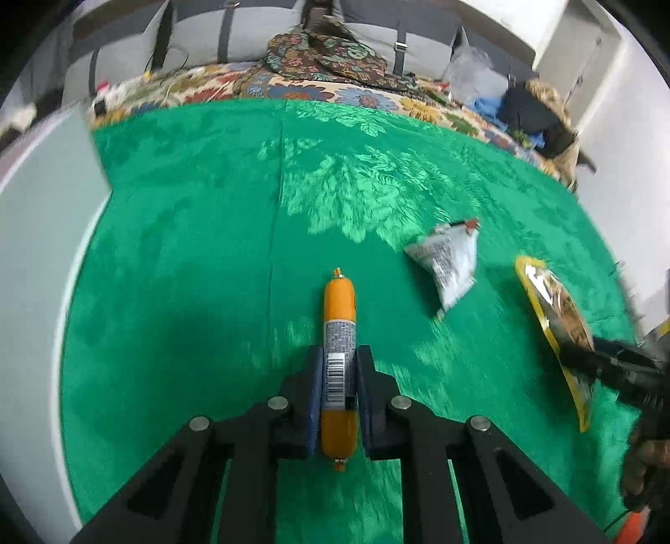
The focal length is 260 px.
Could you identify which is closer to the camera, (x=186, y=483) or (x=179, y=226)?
(x=186, y=483)

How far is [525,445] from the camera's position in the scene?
11.5 cm

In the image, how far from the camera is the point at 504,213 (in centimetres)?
24.2

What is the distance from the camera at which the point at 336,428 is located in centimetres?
9.4

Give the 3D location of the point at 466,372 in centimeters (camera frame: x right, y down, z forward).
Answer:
(7.8, 5.1, 13.7)

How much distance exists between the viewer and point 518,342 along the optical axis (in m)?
0.156

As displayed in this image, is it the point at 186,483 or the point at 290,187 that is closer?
the point at 186,483

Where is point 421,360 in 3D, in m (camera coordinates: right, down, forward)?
(0.047, 0.041, 0.135)

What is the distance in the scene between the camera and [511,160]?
35.8cm

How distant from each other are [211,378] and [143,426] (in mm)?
48

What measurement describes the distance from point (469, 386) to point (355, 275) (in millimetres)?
98

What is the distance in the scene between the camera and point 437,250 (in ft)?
0.496

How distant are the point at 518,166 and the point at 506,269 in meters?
0.325

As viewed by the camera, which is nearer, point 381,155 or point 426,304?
point 426,304

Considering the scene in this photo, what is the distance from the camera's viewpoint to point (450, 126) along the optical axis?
0.577 meters

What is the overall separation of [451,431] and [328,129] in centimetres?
28.8

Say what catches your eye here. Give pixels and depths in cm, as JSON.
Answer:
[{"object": "white triangular snack packet", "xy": [450, 261], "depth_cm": 14.6}, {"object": "green brocade tabletop", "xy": [188, 250], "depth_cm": 13.9}, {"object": "orange plastic-cased sausage", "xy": [338, 314], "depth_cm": 12.5}]

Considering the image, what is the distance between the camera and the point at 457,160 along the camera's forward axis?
0.915ft
